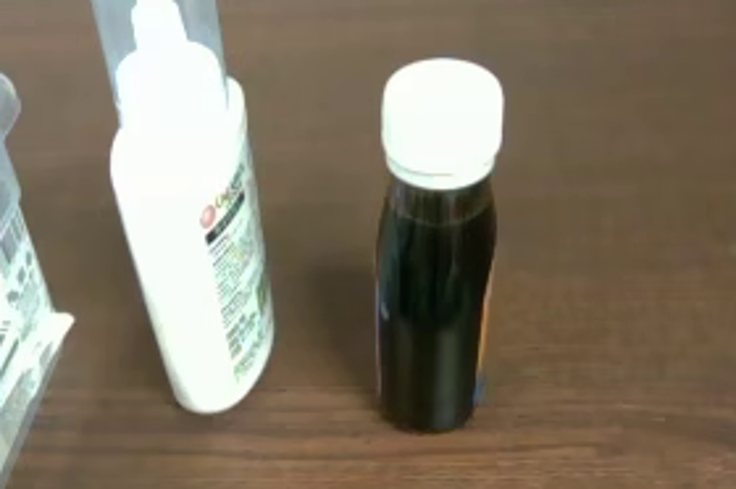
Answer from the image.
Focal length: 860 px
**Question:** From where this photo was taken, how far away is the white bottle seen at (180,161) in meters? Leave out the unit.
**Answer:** 0.218

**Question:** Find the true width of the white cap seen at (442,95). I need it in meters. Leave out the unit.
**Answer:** 0.029

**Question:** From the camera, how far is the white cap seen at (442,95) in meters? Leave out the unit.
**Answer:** 0.211

